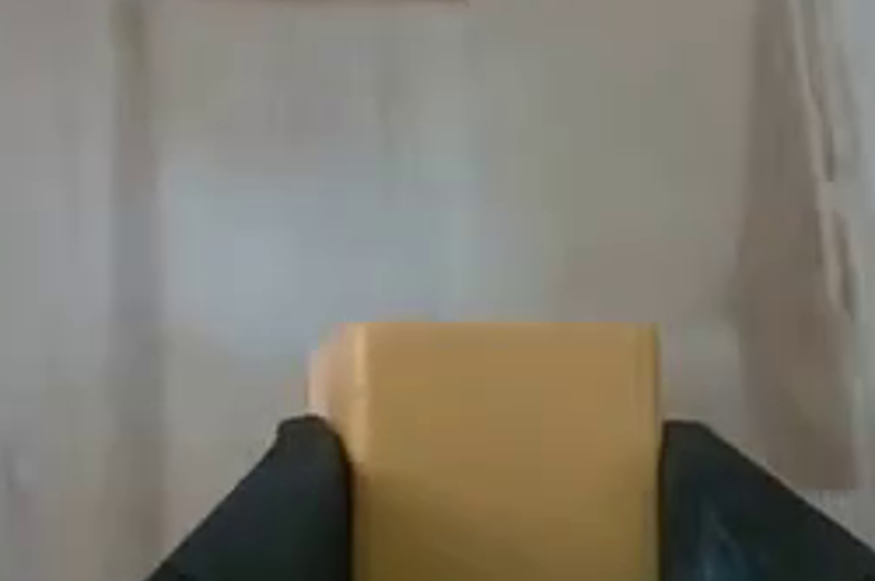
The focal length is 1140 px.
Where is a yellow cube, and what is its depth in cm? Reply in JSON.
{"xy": [495, 418], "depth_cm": 9.6}
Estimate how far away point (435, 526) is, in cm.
9.4
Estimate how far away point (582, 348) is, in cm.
9.8
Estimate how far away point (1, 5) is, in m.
0.130
